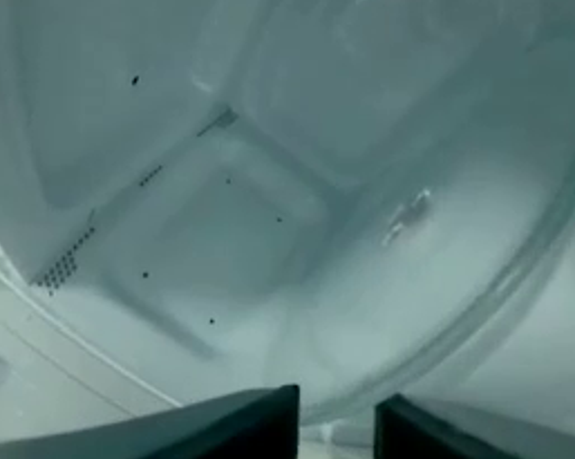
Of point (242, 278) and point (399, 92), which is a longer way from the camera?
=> point (242, 278)
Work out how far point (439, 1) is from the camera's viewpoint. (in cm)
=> ~19.1 centimetres
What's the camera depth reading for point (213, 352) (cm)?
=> ~25.0 centimetres
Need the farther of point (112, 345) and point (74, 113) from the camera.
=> point (112, 345)
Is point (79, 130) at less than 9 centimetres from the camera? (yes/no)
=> no
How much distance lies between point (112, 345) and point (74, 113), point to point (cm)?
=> ~14.7 centimetres
